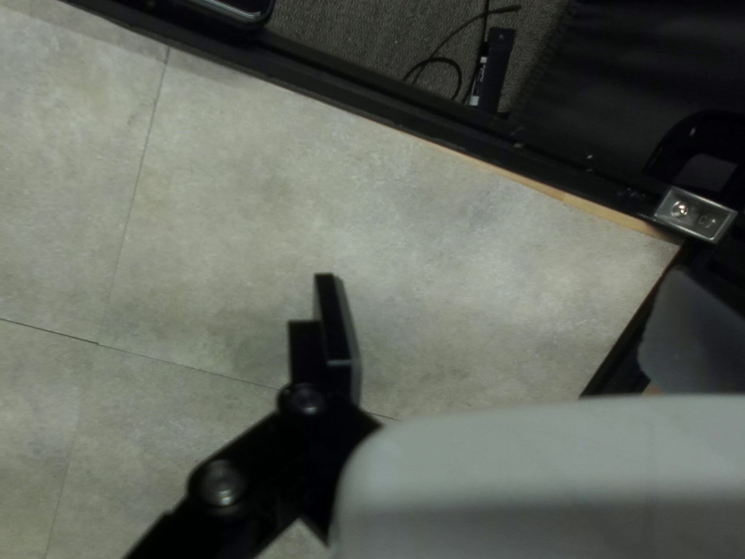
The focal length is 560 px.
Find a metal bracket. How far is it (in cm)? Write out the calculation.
Position in the image: (693, 215)
Opposite edges: (686, 235), (702, 196)
Apparent size = √((702 − 686)² + (235 − 196)²) = 42 px
Real size ≈ 2.1 cm
Distance from the camera = focal length × real size / apparent size = 560 × 2.1 / 42 = 28.0 cm
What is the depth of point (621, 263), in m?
0.321
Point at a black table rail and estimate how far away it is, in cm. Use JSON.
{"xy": [403, 114], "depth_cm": 27.7}
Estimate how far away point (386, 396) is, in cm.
35.1
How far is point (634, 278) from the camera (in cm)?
32.6
